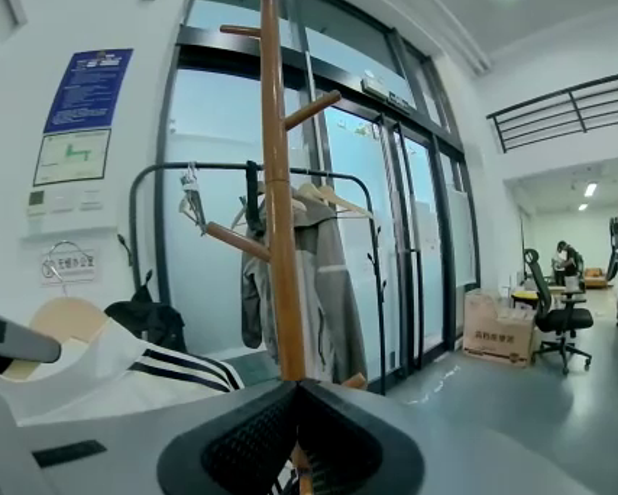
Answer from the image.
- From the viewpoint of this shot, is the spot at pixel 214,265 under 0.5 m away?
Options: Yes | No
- No
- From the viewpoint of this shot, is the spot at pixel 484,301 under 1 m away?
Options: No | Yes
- No
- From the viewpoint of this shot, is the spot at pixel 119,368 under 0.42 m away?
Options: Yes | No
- Yes
